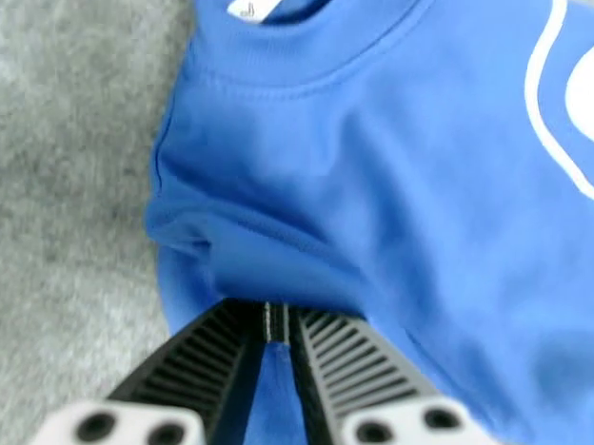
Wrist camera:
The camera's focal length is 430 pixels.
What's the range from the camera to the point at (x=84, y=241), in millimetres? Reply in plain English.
Relative to the camera, the point at (x=84, y=241) sits at a depth of 146 mm.
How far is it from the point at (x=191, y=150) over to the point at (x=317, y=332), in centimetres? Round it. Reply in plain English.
Going straight from the point at (x=191, y=150) to the point at (x=317, y=332) covers 8 cm.
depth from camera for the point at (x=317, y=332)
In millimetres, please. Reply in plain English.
Relative to the camera, the point at (x=317, y=332) sits at a depth of 102 mm.
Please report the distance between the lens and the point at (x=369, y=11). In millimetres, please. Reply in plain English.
The point at (x=369, y=11) has a depth from the camera of 144 mm.
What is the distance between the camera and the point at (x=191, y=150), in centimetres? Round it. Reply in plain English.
The estimated depth of the point at (x=191, y=150) from the camera is 14 cm.
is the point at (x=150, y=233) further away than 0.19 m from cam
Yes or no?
no
